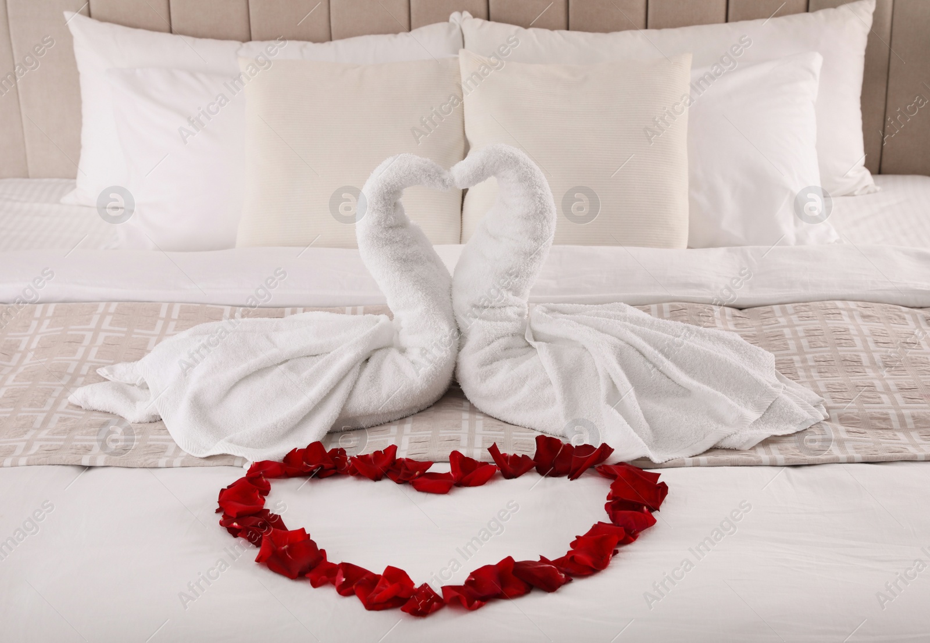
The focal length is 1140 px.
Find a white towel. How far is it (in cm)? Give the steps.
Position in the image: (306, 350)
Edges: (80, 406), (449, 274)
Apparent span = √((449 − 80)² + (406 − 274)²) = 392 px
Real span ≈ 55.3 cm
Depth = focal length × real span ÷ apparent span = 1140 × 55.3 ÷ 392 = 160.8 cm
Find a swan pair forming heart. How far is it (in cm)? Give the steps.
Position in the image: (460, 340)
Edges: (75, 391), (818, 396)
Apparent span = √((818 − 75)² + (396 − 391)²) = 743 px
Real span ≈ 105.0 cm
Depth = focal length × real span ÷ apparent span = 1140 × 105.0 ÷ 743 = 161.1 cm
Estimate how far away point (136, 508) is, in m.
1.404
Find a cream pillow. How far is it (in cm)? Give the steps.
Position in the image: (589, 143)
Edges: (462, 82), (687, 192)
Apparent span = √((687 − 462)² + (192 − 82)²) = 250 px
Real span ≈ 50.4 cm
Depth = focal length × real span ÷ apparent span = 1140 × 50.4 ÷ 250 = 229.8 cm
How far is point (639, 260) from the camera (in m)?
1.981
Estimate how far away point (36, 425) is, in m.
1.592
